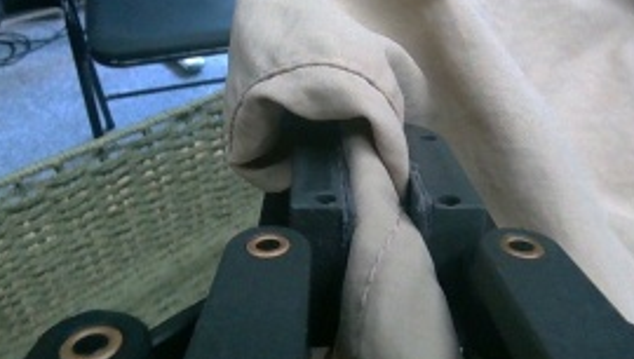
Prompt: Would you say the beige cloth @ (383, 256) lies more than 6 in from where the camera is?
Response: No

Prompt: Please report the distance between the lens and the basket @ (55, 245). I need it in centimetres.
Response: 31.8 cm

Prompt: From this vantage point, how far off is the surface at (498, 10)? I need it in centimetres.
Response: 17.6 cm

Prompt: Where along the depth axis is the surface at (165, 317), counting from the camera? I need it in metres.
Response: 0.347 m

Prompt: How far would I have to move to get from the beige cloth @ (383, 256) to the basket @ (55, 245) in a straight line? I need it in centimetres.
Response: 29.5 cm

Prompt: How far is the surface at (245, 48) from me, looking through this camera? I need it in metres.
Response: 0.109 m

